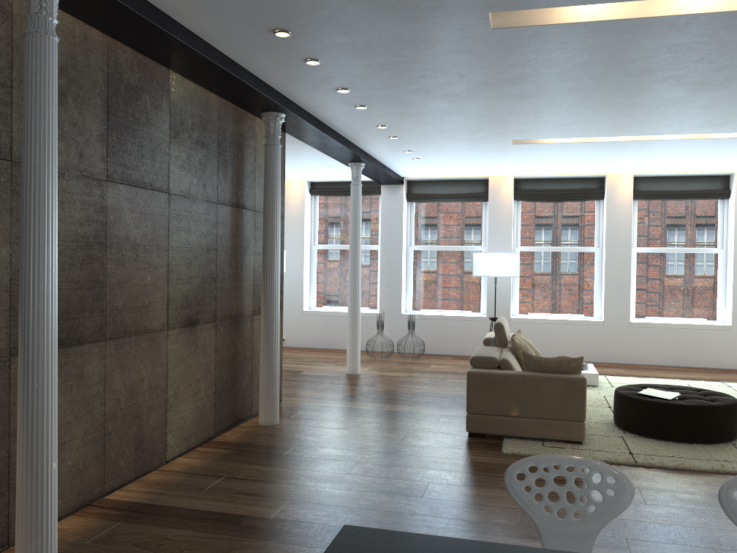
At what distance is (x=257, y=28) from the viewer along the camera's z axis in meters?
4.12

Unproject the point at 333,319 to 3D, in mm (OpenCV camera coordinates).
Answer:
(-614, 756, 11459)

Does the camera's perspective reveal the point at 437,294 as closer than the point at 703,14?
No

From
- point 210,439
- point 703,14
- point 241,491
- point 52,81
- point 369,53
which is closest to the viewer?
point 52,81

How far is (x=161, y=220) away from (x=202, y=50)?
1225 millimetres

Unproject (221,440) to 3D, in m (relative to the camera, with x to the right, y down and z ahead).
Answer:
(-1.24, 1.39, 5.47)

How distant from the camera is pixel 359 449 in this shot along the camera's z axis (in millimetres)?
5280

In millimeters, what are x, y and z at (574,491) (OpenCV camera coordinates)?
(706, 736, 2227)

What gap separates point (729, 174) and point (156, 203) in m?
9.00

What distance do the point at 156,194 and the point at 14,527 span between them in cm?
229

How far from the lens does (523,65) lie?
189 inches

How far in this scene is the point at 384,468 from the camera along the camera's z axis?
480 cm

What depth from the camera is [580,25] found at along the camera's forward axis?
399 centimetres

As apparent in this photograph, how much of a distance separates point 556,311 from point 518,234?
4.70 feet

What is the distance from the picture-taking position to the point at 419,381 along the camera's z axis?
844 centimetres

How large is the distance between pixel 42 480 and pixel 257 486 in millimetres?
1526

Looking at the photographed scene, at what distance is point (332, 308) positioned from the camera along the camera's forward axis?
38.7ft

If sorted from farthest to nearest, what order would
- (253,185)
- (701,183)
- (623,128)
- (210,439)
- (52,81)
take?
1. (701,183)
2. (623,128)
3. (253,185)
4. (210,439)
5. (52,81)

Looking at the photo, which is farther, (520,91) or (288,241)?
(288,241)

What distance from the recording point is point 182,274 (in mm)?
4971

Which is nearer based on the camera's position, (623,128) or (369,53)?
(369,53)

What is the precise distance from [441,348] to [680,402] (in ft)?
18.2

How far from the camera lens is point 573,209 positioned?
1079cm
